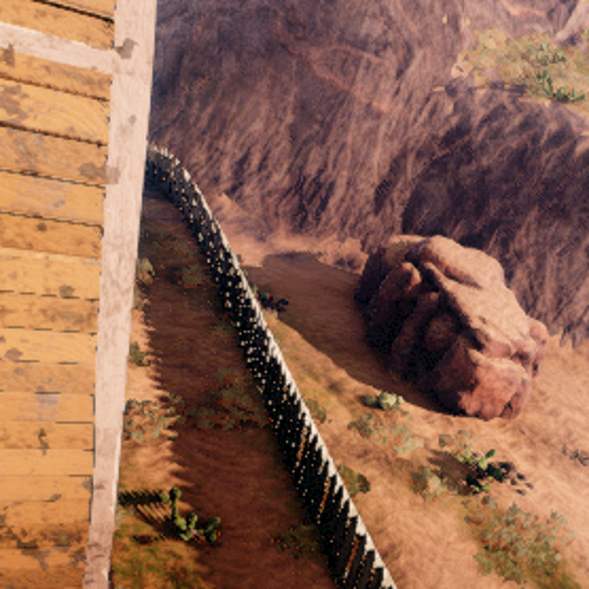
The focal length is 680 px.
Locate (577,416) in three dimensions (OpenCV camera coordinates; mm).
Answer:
(5487, 2330, 12307)

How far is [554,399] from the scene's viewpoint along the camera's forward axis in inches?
501

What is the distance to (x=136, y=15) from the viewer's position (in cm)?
365

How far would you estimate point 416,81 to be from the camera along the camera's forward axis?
1929 centimetres

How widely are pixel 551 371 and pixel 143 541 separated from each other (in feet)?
32.1

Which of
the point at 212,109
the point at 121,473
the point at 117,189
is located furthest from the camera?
the point at 212,109

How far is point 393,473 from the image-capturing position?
370 inches

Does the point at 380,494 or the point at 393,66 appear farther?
the point at 393,66

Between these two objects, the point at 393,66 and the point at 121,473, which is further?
the point at 393,66

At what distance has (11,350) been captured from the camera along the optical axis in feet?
13.8

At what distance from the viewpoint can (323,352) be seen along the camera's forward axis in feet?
41.2

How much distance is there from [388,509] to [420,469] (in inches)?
47.7

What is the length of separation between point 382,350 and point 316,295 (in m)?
2.35

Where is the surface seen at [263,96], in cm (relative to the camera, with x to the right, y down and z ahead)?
(-63, -517, 2034)

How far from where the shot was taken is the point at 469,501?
9.00 meters

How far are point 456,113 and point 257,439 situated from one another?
12213 millimetres

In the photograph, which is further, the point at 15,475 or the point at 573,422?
the point at 573,422

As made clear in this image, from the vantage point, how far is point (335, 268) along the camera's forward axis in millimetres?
16675

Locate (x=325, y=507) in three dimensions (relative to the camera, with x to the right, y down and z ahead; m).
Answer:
(0.36, 2.52, 7.75)

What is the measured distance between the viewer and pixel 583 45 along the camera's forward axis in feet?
74.4

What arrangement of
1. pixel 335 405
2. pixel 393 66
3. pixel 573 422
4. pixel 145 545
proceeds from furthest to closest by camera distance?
pixel 393 66, pixel 573 422, pixel 335 405, pixel 145 545

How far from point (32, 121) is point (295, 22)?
59.7 feet

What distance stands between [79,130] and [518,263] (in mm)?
13899
